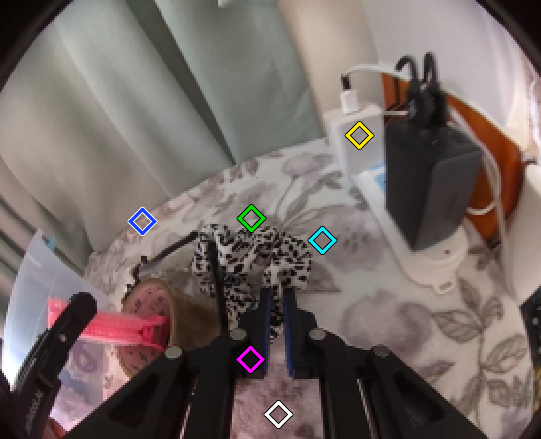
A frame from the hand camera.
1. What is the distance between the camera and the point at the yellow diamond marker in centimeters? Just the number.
13.1
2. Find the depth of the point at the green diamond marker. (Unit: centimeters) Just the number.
21.3
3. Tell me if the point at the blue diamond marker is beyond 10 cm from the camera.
yes
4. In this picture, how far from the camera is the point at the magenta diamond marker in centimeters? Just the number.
6.9
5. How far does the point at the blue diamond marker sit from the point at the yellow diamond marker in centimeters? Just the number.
33.8
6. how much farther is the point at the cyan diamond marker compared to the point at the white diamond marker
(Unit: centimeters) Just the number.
6.8
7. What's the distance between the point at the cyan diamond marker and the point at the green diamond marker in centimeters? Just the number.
8.1
